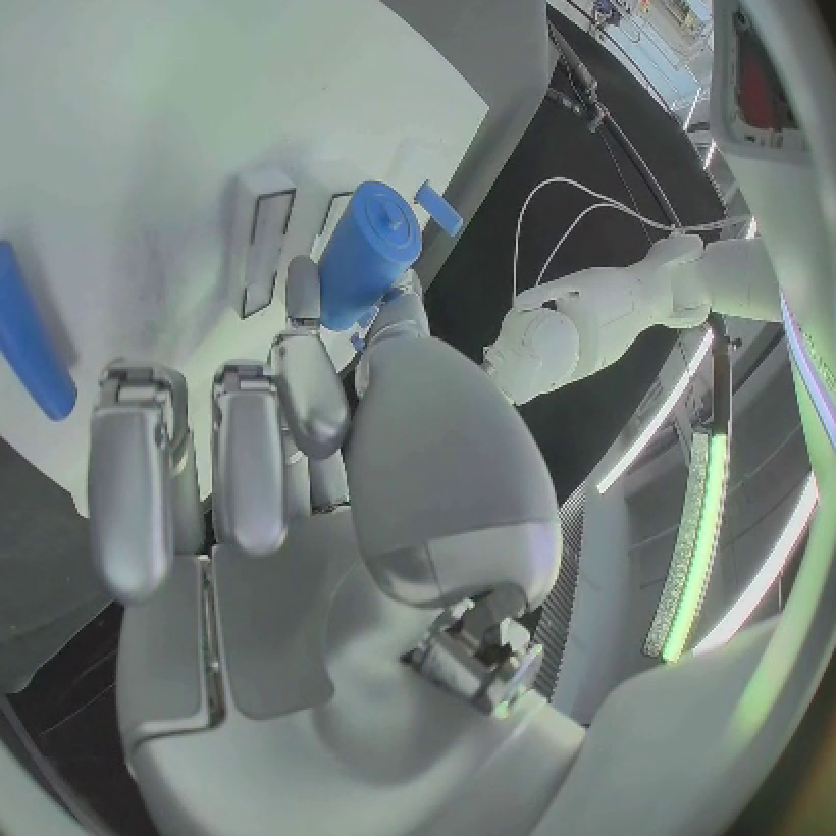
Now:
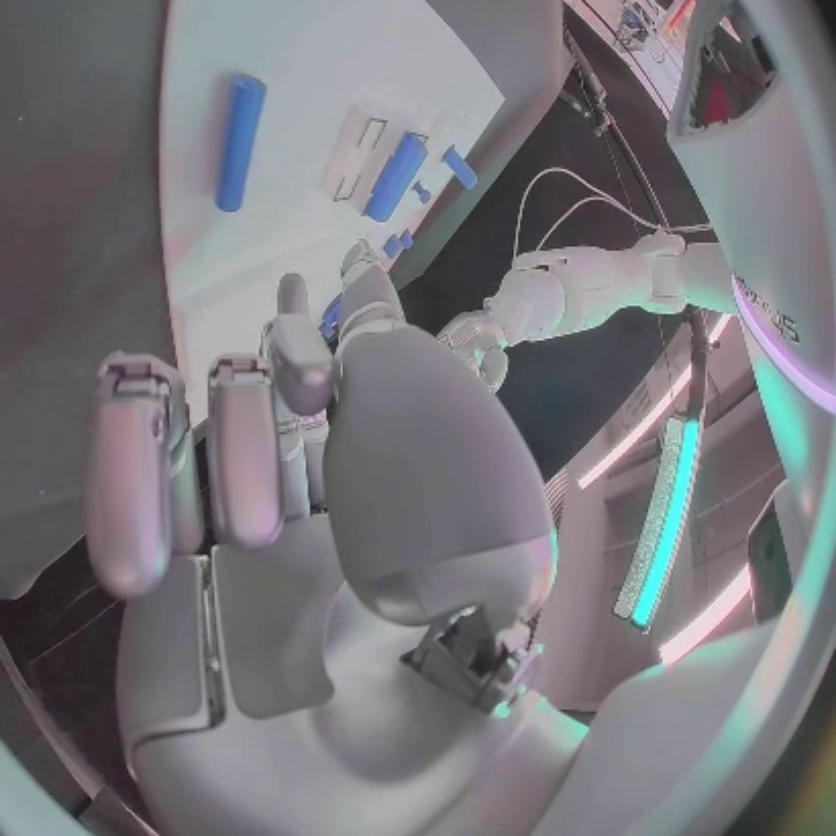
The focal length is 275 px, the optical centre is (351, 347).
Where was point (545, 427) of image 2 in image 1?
[558, 450]
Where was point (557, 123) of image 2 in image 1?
[546, 124]
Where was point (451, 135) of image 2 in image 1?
[422, 168]
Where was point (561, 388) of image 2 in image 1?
[573, 408]
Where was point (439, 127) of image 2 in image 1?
[403, 162]
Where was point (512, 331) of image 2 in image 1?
[521, 389]
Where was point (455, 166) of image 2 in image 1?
[431, 206]
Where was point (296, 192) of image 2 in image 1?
[183, 324]
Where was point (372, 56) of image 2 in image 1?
[239, 88]
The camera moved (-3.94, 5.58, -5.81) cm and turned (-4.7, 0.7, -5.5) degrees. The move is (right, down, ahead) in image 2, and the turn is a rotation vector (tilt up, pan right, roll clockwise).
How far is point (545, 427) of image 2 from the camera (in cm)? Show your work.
Same point in image 1: (558, 450)
Lens distortion: too large to triangulate
Estimated depth ~ 91.9 cm
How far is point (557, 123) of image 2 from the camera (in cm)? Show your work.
Same point in image 1: (546, 124)
Lens distortion: too large to triangulate
Estimated depth ~ 50.5 cm
